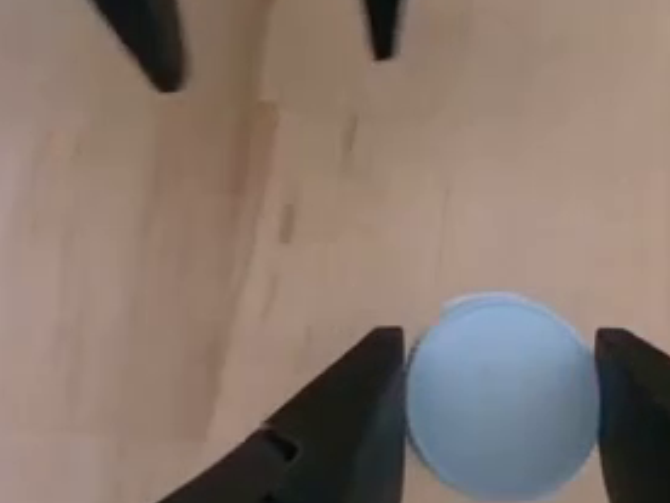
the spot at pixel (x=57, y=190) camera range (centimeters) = 16.7
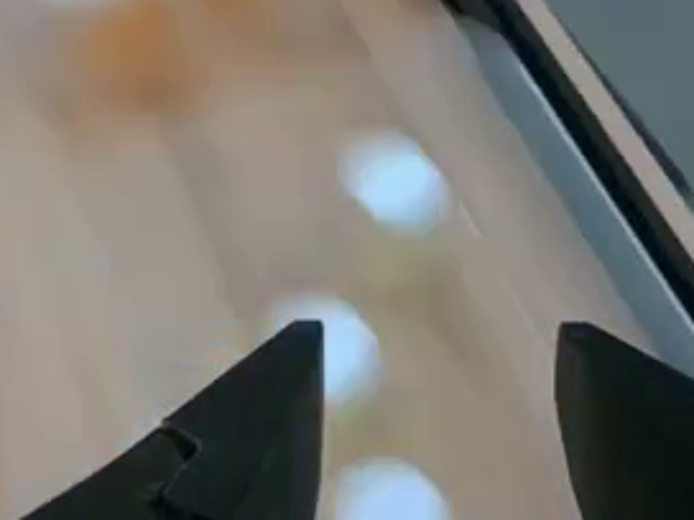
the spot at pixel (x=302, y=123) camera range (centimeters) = 32.8
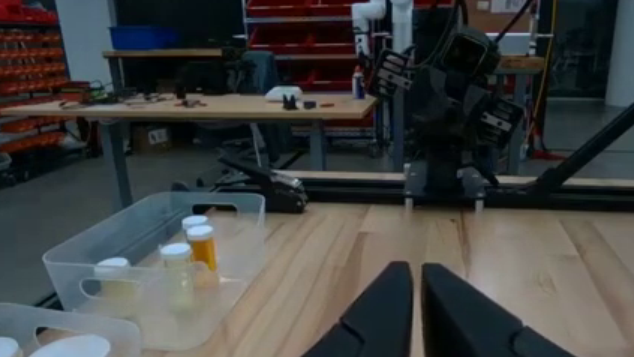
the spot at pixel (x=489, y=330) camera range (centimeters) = 6.9
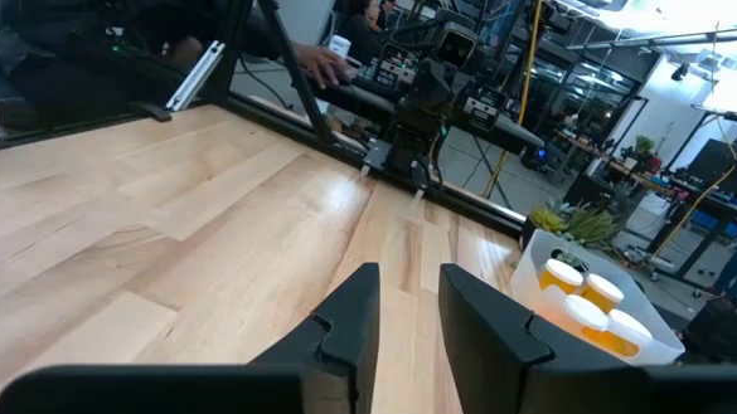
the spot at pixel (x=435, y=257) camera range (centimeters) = 54.2
